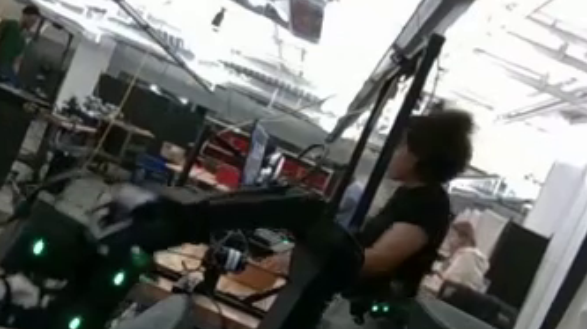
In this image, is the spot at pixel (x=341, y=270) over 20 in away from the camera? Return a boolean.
true

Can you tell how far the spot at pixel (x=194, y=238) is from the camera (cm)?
58.1 cm

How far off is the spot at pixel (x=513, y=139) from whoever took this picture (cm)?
521.7 cm

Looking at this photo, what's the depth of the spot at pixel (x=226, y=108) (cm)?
584.7 cm

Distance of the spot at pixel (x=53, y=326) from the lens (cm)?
51.2 cm

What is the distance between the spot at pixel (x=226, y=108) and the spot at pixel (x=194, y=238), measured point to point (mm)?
5336 mm

